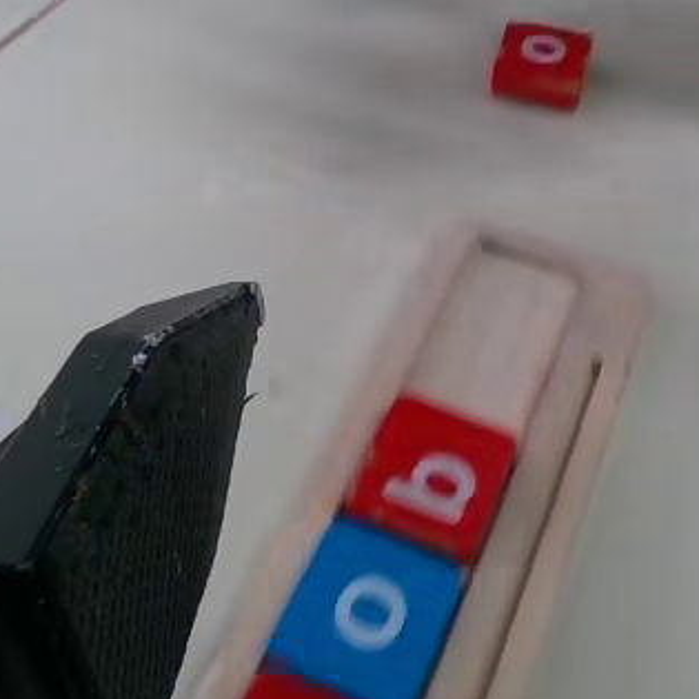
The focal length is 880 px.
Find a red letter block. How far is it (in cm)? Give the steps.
Pixel: (542, 58)
Edge pixels: (499, 55), (583, 74)
Span in pixels = sqrt((583 - 499)^2 + (74 - 55)^2) = 86 px
Physical span: about 2.8 cm
Depth = focal length * physical span / span in pixels = 880 * 2.8 / 86 = 28.7 cm
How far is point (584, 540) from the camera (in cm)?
19.8
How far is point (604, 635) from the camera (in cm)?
18.5
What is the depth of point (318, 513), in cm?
19.5
